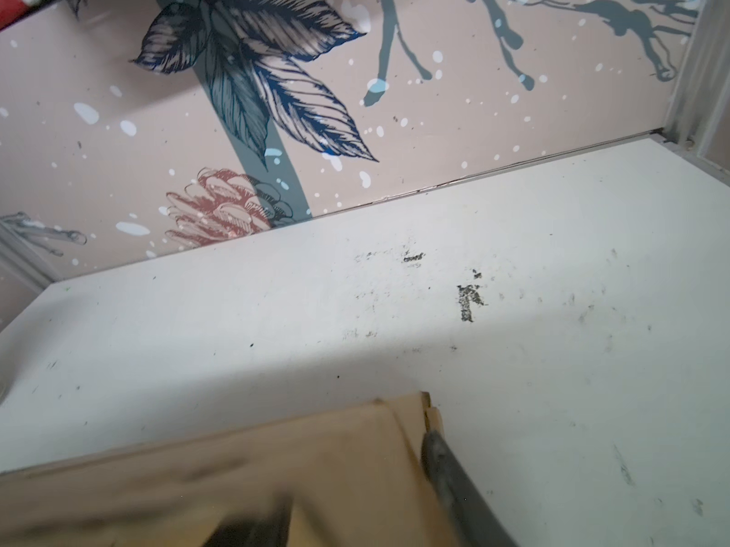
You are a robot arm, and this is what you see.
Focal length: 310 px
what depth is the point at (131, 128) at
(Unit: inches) The point at (131, 128) sits about 19.3 in away.
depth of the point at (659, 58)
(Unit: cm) About 40.3 cm from the camera.
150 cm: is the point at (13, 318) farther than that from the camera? No.
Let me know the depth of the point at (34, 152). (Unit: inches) It's 20.3 in away.
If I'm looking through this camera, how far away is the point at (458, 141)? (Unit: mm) About 484 mm from the camera.
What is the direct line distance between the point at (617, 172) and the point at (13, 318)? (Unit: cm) 109.1 cm or so.
